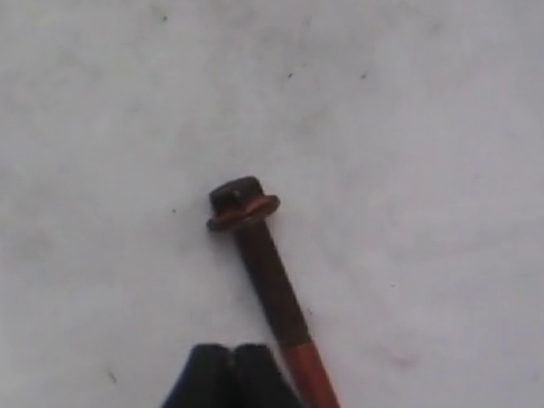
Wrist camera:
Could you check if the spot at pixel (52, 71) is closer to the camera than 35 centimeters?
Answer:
Yes
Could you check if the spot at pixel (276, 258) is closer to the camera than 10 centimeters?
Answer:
No
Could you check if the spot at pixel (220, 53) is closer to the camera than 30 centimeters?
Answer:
Yes
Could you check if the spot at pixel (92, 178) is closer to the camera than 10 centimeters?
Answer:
No
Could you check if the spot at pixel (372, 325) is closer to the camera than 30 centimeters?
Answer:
Yes
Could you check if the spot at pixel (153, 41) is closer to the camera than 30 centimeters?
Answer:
Yes
